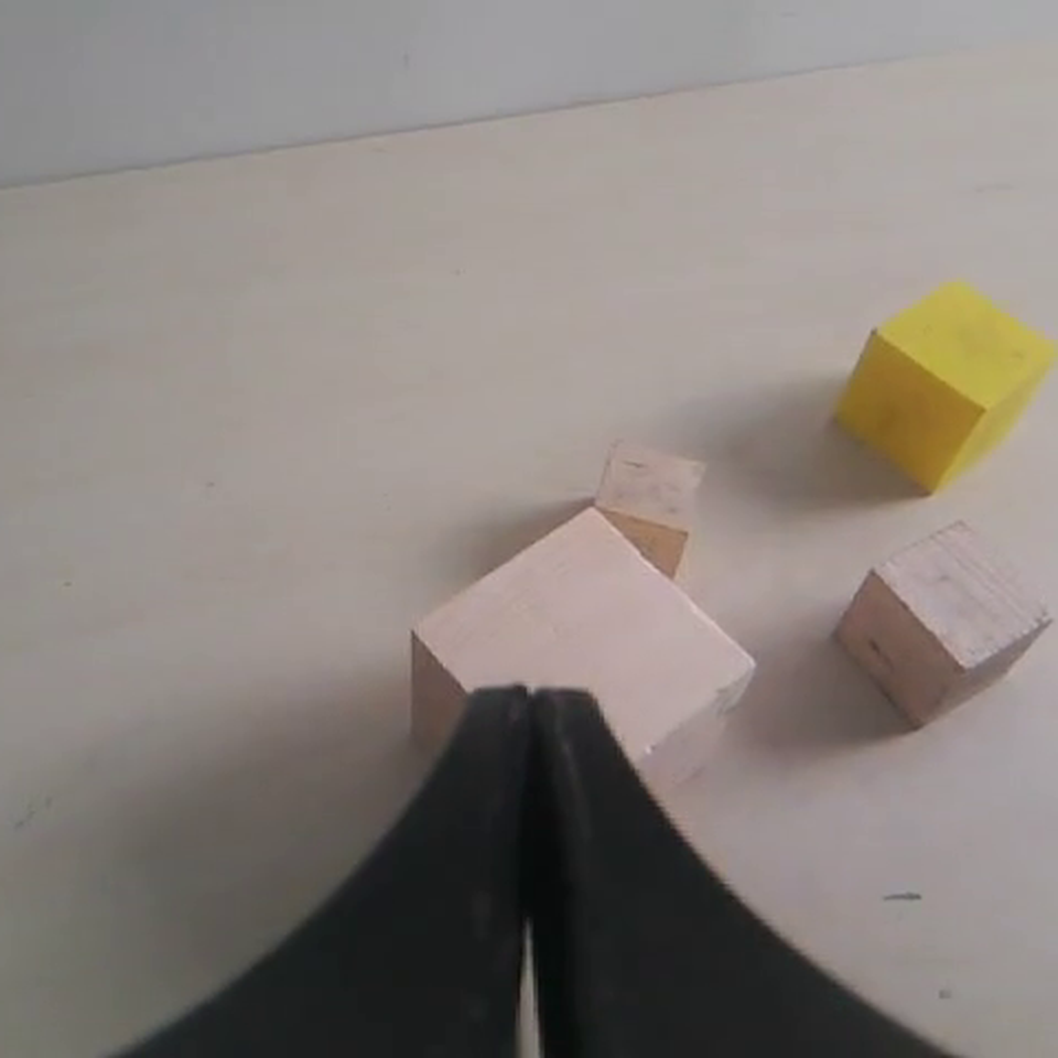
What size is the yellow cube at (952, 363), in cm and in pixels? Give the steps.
True size ≈ 8.1 cm
Opposite edges: (887, 456), (994, 305)
Apparent size = √((994 - 887)² + (456 - 305)²) = 185 px
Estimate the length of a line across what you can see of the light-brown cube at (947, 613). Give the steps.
True size ≈ 6.7 cm
Opposite edges: (873, 680), (1005, 563)
Apparent size = √((1005 - 873)² + (680 - 563)²) = 176 px
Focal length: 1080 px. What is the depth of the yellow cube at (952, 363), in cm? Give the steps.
Depth = focal length × true size / apparent size = 1080 × 8.1 / 185 = 47.3 cm
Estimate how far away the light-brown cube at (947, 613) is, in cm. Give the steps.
Depth = focal length × true size / apparent size = 1080 × 6.7 / 176 = 41.1 cm
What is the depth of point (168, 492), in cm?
46.4
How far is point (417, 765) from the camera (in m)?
0.40
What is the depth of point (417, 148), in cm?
63.0
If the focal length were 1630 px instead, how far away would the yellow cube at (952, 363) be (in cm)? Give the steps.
Depth = focal length × true size / apparent size = 1630 × 8.1 / 185 = 71.4 cm
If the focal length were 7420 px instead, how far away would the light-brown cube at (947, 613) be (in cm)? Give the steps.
Depth = focal length × true size / apparent size = 7420 × 6.7 / 176 = 282.5 cm
